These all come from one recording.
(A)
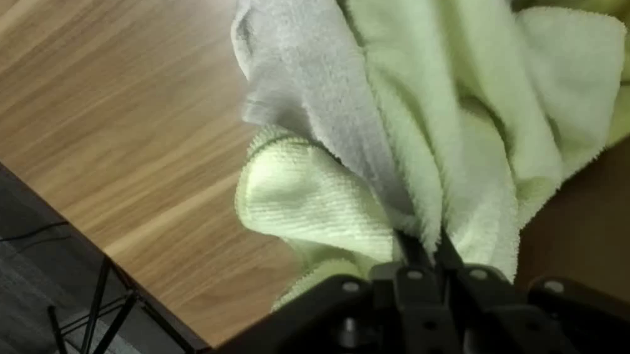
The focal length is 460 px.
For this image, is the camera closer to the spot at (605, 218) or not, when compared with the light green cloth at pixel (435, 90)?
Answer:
No.
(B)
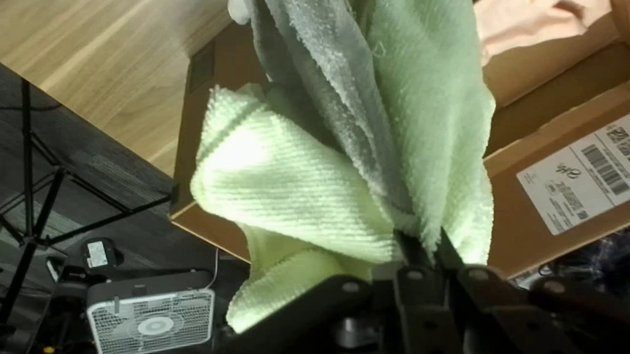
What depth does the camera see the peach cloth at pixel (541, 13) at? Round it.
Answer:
55 cm.
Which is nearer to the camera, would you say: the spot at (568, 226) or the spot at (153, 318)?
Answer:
The spot at (568, 226).
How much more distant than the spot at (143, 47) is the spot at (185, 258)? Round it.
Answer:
151 cm.
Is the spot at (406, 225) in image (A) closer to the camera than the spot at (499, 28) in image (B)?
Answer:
Yes.
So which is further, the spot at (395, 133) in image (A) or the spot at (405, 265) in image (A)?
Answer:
The spot at (395, 133) in image (A).
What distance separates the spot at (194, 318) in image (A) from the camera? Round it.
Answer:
44 cm.
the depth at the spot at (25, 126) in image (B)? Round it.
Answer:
130 cm.
